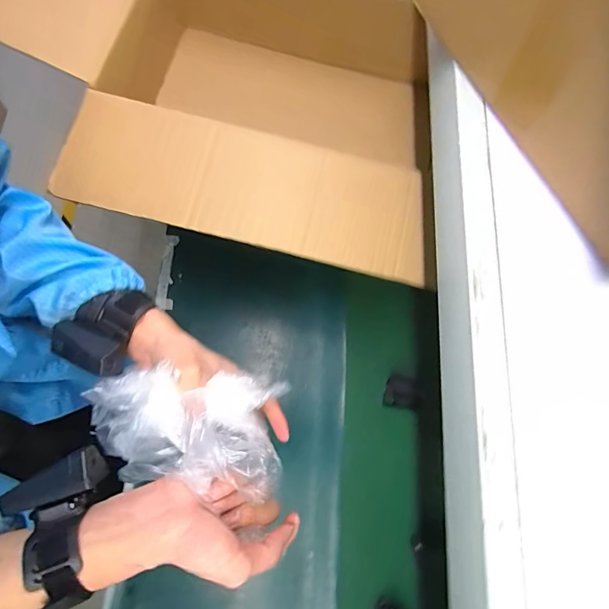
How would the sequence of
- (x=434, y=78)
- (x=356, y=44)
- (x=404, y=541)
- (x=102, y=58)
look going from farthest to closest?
1. (x=102, y=58)
2. (x=356, y=44)
3. (x=404, y=541)
4. (x=434, y=78)

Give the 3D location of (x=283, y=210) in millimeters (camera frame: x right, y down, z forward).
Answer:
(-31, -142, 594)

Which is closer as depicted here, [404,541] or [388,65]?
[404,541]

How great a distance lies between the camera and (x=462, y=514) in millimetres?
293

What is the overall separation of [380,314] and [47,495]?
1.817ft

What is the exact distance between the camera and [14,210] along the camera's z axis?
37.4 cm

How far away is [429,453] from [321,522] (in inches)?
8.49

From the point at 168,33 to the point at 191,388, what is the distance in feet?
2.44

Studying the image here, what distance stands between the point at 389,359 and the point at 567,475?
0.42 meters

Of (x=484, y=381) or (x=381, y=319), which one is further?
(x=381, y=319)

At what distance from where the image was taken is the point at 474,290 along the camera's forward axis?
0.28m

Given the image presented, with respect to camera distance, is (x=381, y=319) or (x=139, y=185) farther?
(x=381, y=319)

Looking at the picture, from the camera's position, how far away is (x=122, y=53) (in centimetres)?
80.4

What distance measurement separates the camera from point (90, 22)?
2.520 feet

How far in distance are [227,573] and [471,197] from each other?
340 mm

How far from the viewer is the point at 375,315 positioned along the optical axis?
2.387 feet

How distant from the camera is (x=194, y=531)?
0.30m

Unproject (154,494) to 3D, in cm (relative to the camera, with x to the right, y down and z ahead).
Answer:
(-11.9, 15.1, 31.5)

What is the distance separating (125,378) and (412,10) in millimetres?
711

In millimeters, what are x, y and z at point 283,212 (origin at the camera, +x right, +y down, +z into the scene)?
(-32, -140, 595)

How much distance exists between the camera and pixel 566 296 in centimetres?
31.4

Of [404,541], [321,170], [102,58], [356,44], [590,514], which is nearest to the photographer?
[590,514]

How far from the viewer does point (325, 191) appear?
566 mm
